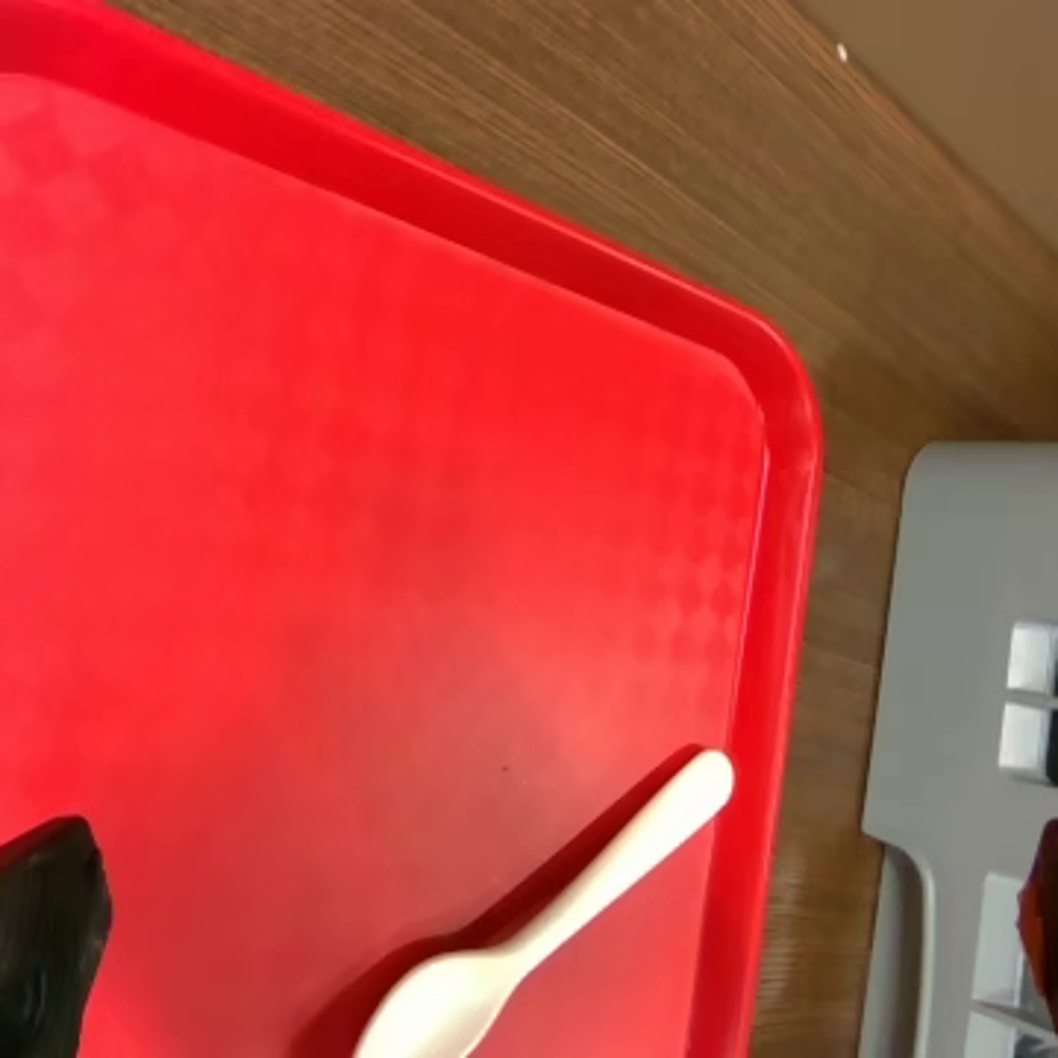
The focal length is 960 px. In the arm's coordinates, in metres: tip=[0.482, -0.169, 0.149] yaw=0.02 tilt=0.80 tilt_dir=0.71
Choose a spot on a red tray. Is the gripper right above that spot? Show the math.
Red tray: pixel (236, 512)
Going straight down, the gripper lands at: (146, 684)
Gap right in the image ≈ 0.020 m
Gap up in the image ≈ 0.041 m
Image right, in the arm's axes = (cos(yaw), sin(yaw)) = (cos(0.02), sin(0.02)) = (1.000, 0.020)
Image up, in the arm's axes = (-sin(yaw), cos(yaw)) = (-0.020, 1.000)
Move = gap right * image right + gap up * image up = 0.020 * (1.000, 0.020) + 0.041 * (-0.020, 1.000) = (0.019, 0.041) m
Goal = tip + move = (0.482, -0.169) + (0.019, 0.041) = (0.501, -0.128) m
Length of the move = sqrt(0.019^2 + 0.041^2) = 0.045 m
Lined up (within 0.02 m)? 0.045 >= 0.02, so no
